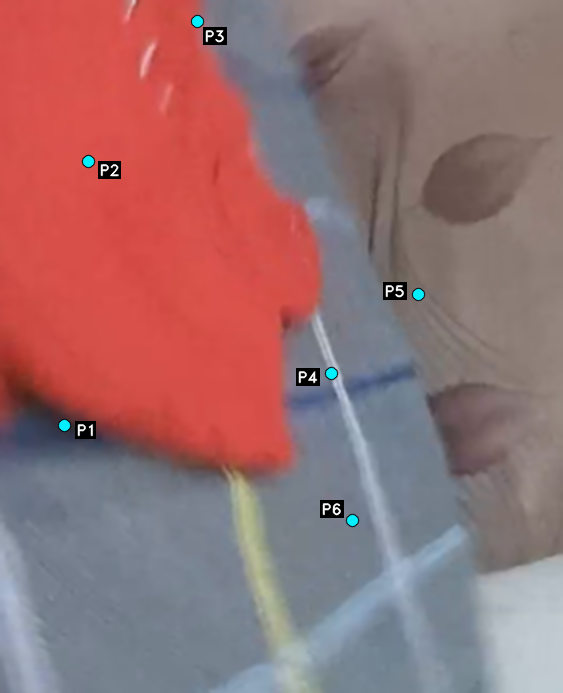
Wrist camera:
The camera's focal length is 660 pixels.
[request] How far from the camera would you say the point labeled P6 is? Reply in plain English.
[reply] The camera is 0.308 meters from the point labeled P6.
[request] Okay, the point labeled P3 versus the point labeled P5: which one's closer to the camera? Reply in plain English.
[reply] The point labeled P3.
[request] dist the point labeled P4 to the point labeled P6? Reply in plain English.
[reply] Estimated: 0.077 meters.
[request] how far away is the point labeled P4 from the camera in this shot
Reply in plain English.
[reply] It's about 0.340 meters away.
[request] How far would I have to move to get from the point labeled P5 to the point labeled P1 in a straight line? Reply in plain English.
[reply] Looks like 0.290 meters.
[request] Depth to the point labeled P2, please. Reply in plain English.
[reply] 0.219 meters from the camera.
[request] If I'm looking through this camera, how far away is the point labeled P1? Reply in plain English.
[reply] I'd say 0.186 meters.
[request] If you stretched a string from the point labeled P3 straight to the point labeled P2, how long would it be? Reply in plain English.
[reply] About 0.191 meters apart.
